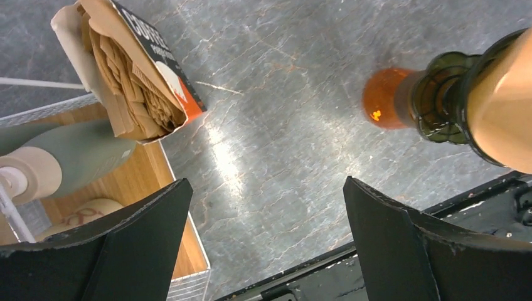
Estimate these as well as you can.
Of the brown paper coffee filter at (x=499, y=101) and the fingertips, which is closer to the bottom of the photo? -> the fingertips
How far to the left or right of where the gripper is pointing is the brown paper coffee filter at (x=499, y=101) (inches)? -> 6.1 to the right
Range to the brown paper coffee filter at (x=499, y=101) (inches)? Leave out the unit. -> 7.0
